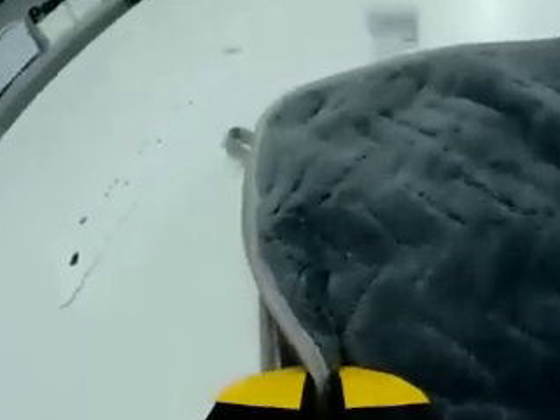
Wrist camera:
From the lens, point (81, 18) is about 1.751 metres away.
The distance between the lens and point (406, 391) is 0.083 metres.
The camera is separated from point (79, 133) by 0.371 metres.
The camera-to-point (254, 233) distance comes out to 0.144 metres.
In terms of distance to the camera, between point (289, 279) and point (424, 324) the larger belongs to point (289, 279).
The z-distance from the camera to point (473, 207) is 0.117 metres.
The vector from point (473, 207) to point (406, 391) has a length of 0.068 metres.
